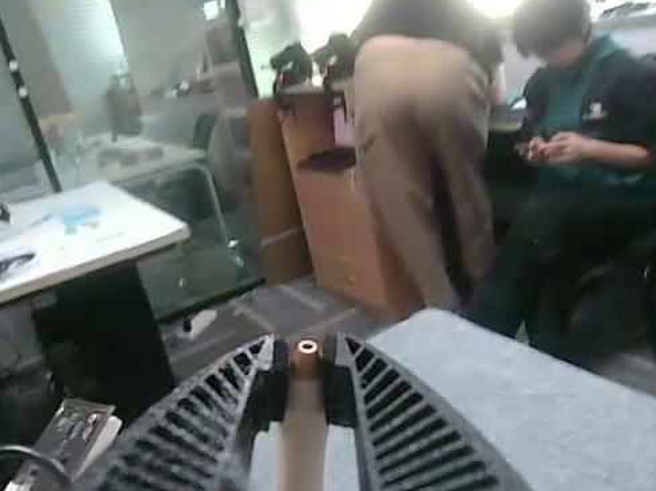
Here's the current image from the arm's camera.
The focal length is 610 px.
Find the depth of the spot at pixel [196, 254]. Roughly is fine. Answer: 263 cm
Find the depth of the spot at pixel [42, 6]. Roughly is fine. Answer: 219 cm
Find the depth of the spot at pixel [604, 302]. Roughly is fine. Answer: 188 cm
